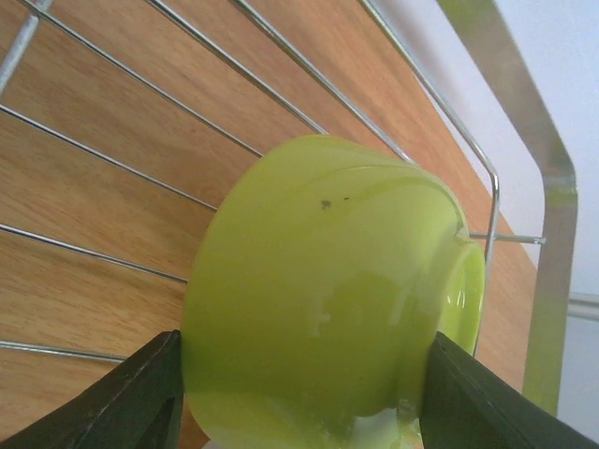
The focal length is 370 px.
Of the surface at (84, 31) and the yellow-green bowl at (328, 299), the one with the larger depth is the surface at (84, 31).
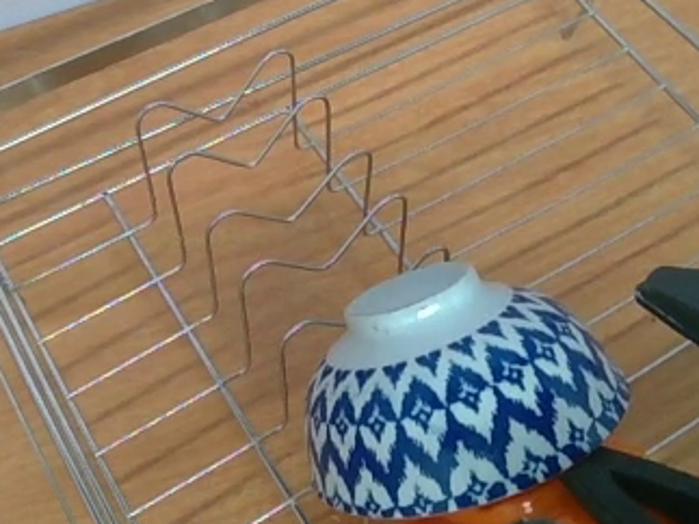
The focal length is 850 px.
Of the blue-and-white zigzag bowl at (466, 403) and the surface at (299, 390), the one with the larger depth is the surface at (299, 390).
